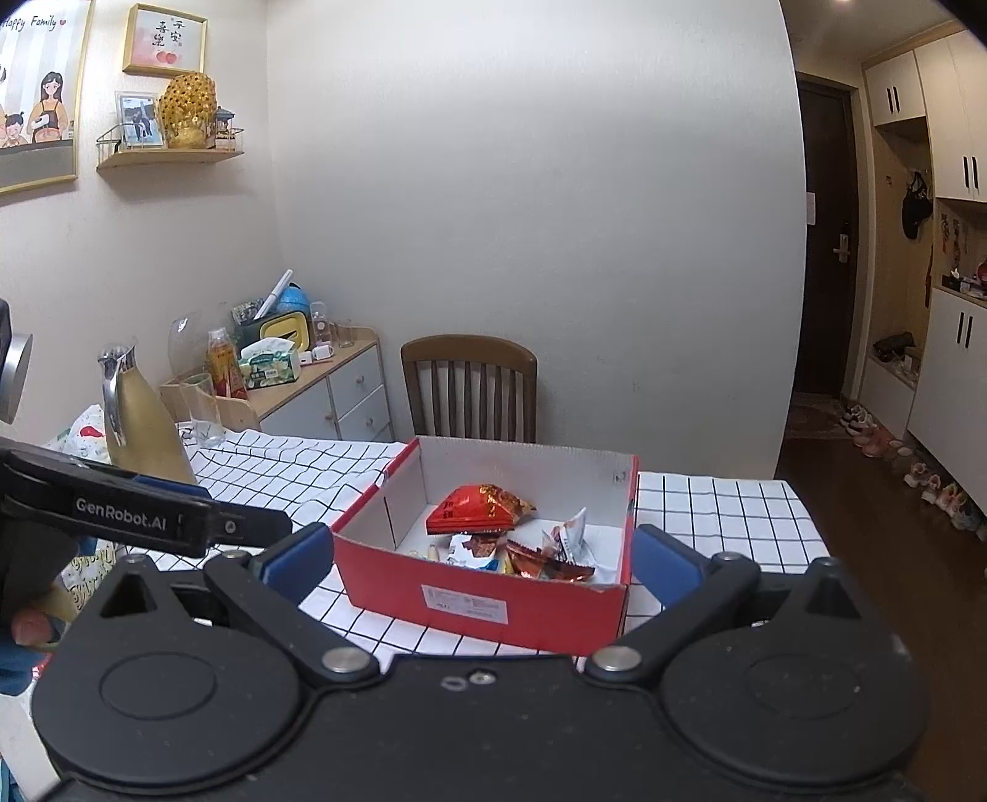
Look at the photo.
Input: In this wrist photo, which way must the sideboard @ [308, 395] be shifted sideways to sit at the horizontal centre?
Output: Right
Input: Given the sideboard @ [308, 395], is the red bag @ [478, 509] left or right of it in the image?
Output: Right
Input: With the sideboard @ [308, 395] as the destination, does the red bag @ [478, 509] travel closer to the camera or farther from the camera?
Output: Farther
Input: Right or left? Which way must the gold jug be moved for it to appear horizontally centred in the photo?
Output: Right
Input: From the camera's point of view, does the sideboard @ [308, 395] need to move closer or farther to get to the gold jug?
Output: Closer
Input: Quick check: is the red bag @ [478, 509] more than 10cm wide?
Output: No
